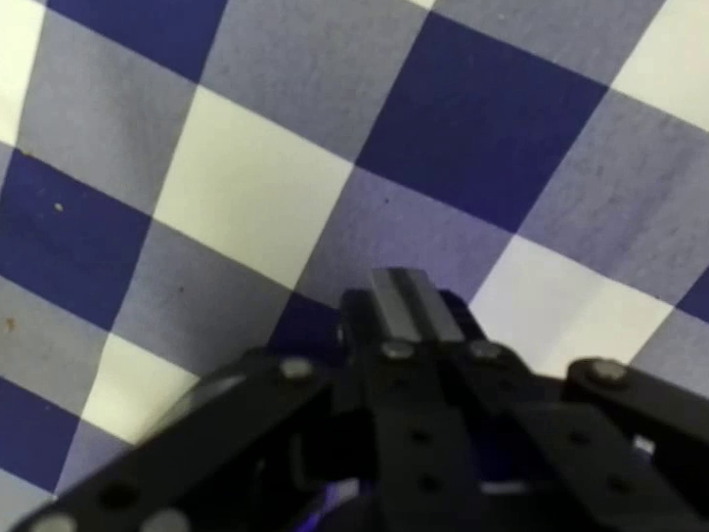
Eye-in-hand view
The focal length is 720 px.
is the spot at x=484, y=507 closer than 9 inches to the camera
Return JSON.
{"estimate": true}

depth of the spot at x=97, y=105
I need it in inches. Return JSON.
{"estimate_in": 7.2}

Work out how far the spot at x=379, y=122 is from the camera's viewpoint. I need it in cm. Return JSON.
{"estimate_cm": 17.8}

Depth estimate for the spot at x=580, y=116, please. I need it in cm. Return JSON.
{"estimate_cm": 17.3}

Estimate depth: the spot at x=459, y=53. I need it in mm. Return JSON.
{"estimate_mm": 169}

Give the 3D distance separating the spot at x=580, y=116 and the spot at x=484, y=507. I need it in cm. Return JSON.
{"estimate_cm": 11.1}

